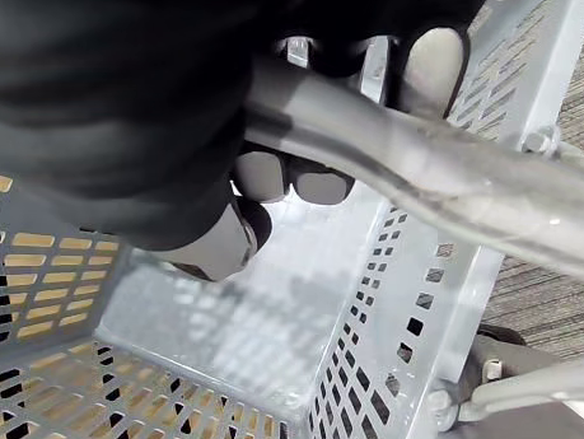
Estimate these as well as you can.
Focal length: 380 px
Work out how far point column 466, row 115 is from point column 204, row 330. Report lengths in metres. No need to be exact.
approximately 0.28 m
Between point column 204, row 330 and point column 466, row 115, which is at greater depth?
point column 204, row 330
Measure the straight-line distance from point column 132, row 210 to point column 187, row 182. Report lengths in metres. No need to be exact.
approximately 0.01 m
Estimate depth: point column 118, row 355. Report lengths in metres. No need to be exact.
approximately 0.33 m
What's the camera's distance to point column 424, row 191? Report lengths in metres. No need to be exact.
approximately 0.07 m
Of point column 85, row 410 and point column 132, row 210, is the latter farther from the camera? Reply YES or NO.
NO
